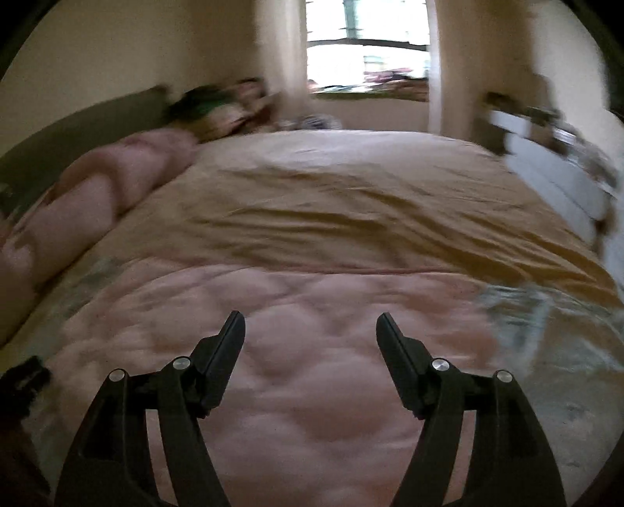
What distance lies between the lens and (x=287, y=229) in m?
0.46

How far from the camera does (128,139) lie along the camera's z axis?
0.68 meters

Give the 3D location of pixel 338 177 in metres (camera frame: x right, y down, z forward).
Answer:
(0.079, -0.221, 0.638)

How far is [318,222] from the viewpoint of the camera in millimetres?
466

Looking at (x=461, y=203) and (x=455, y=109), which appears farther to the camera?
(x=455, y=109)

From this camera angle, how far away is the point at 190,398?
5.8cm

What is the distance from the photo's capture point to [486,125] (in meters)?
1.62

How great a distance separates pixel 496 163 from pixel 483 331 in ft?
3.05

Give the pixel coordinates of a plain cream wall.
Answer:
[136,51]

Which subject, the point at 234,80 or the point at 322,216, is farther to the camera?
the point at 234,80

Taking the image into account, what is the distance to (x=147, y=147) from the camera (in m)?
0.71

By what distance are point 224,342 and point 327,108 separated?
2.53 metres

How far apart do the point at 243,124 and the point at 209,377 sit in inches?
75.52

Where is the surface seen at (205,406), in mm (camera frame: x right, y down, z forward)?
(-33, 47, 59)

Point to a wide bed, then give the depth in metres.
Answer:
(351, 187), 0.575 metres

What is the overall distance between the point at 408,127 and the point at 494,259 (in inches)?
88.78

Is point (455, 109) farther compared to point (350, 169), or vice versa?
point (455, 109)

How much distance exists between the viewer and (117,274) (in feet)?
1.33

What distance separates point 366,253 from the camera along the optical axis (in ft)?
1.26

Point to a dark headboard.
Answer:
[78,124]
